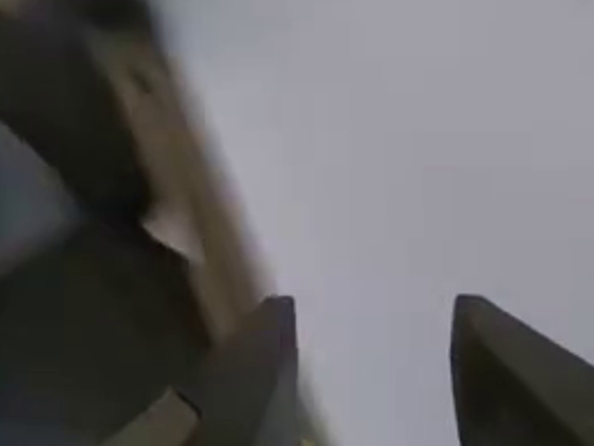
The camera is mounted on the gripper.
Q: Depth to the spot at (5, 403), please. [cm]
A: 29.2 centimetres from the camera.
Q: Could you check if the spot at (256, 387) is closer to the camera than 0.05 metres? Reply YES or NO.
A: NO
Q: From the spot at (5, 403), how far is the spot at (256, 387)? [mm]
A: 250 millimetres
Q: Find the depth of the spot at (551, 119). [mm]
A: Around 212 millimetres.
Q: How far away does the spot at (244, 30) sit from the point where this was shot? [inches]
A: It's 9.9 inches away.
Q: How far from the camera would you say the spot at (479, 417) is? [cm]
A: I'd estimate 9.2 centimetres.
